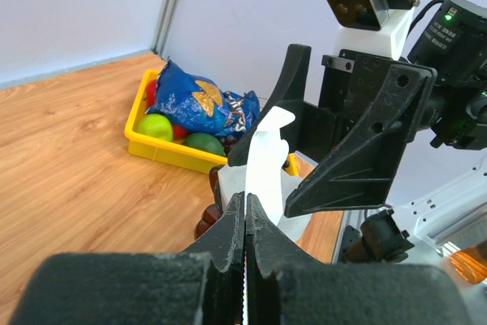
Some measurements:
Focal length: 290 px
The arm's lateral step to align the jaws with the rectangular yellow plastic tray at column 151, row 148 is 7.1 in left.
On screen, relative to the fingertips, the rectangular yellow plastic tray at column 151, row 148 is higher.
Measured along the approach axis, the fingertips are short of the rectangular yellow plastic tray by 11.4 in.
